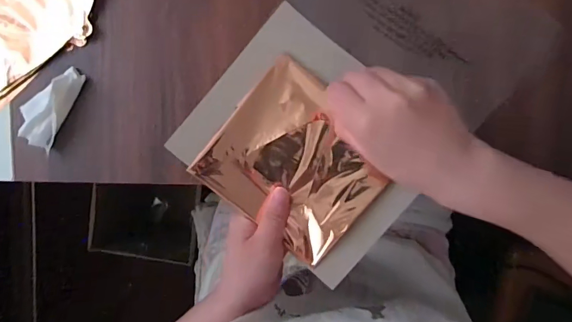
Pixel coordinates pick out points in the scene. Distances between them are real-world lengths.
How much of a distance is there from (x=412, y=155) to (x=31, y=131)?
0.329 metres

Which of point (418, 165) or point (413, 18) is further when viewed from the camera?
point (413, 18)

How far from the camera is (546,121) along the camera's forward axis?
1.171ft

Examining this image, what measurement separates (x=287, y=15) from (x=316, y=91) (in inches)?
2.81

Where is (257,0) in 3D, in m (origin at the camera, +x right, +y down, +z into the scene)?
(-0.026, -0.142, 0.354)

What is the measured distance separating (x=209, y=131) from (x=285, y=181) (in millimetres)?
79

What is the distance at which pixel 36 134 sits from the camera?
0.351m

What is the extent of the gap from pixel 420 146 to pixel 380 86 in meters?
0.050

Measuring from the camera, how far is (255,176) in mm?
348

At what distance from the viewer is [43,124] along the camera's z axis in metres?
0.350

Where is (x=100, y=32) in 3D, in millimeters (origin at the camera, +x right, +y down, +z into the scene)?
(-172, -119, 356)

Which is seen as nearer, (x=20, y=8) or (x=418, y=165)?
(x=418, y=165)

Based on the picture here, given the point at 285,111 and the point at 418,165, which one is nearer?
the point at 418,165

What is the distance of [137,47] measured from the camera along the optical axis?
0.356 m

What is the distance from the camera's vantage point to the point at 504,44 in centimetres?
34.8

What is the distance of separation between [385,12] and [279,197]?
182 millimetres

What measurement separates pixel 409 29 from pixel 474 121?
0.094 m

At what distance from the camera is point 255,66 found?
1.143 ft

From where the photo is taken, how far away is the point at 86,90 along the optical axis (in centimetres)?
36.1

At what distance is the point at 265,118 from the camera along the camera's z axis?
1.140 ft

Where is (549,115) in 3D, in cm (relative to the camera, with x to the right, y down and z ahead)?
(21.5, -3.7, 35.7)
